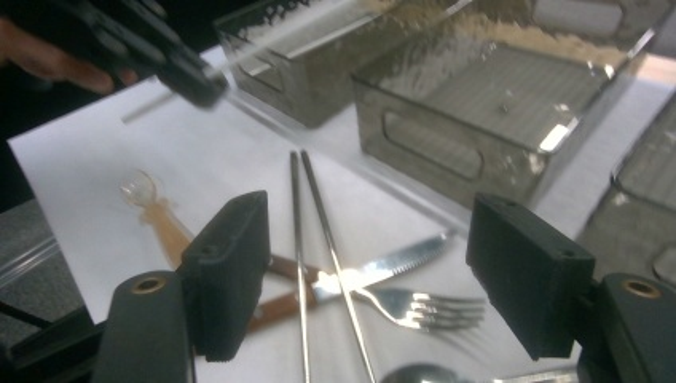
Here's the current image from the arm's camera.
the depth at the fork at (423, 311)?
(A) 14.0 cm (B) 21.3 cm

B

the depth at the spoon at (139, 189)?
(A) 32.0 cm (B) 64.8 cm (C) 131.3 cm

A

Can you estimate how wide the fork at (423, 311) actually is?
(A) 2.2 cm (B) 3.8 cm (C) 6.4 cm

A

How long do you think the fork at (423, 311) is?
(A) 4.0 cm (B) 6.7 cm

B

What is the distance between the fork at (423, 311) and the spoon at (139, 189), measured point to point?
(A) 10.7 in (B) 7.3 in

A

